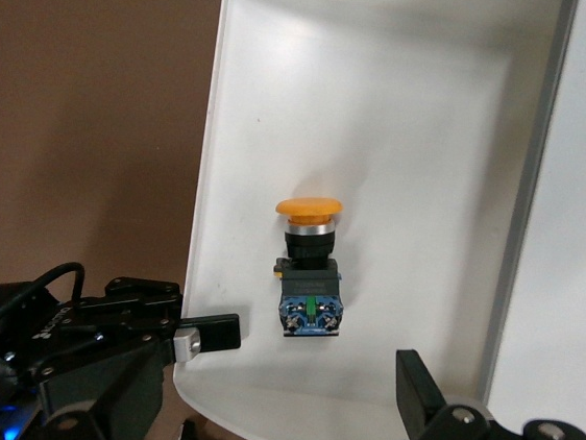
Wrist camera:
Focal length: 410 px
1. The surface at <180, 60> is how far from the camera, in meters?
0.453 m.
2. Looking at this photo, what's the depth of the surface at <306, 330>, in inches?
9.2 in.
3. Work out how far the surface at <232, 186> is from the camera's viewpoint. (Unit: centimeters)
25.7 cm.
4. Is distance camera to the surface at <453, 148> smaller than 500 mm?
Yep.
